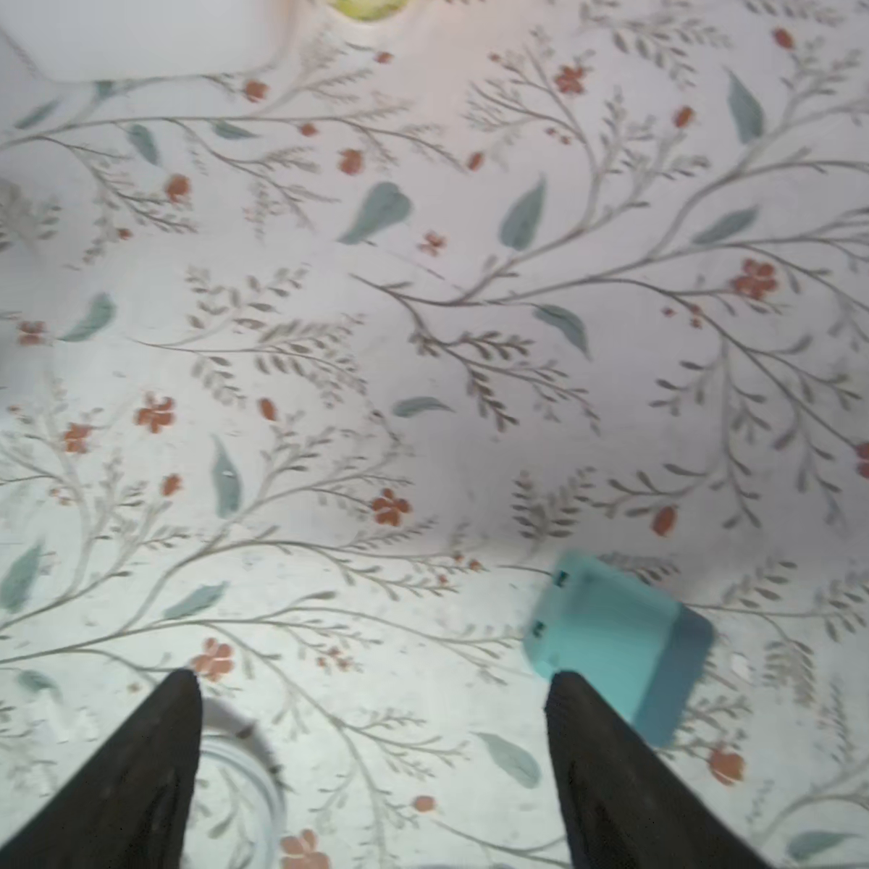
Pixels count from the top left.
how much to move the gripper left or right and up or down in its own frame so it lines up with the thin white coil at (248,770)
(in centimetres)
Left by 4.9 centimetres, then down by 10.4 centimetres
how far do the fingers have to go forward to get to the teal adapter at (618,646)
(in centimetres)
4.6 centimetres
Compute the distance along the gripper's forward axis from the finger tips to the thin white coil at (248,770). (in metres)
0.048 metres
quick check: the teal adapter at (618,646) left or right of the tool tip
Right
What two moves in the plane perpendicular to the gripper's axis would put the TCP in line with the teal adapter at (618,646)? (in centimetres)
Right by 7.6 centimetres, then down by 3.8 centimetres
